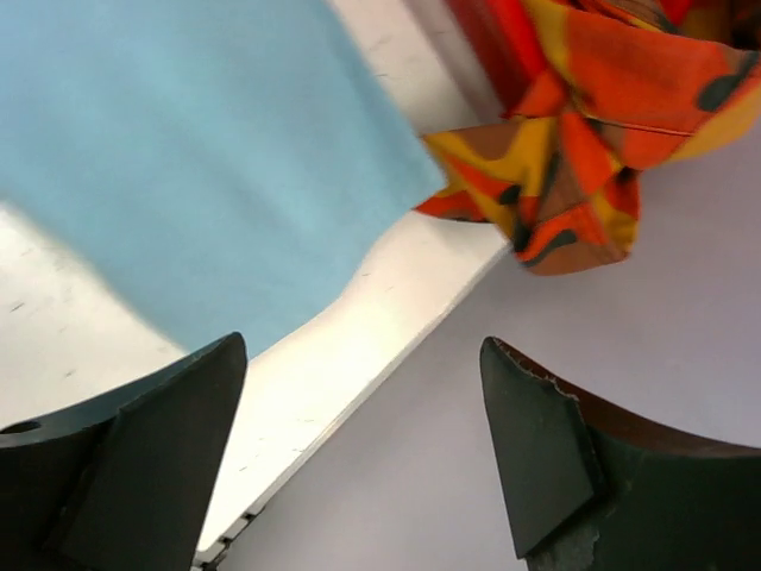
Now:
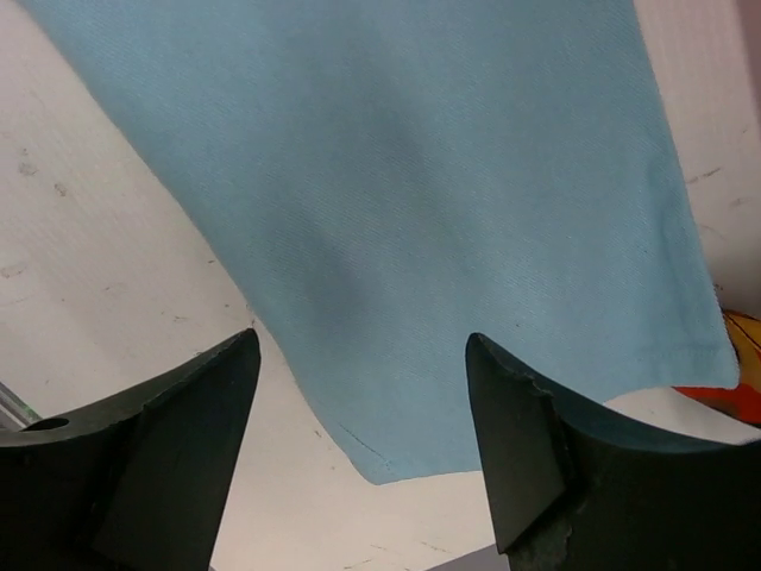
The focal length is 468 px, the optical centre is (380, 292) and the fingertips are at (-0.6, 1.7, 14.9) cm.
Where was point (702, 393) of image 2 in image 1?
[436, 207]
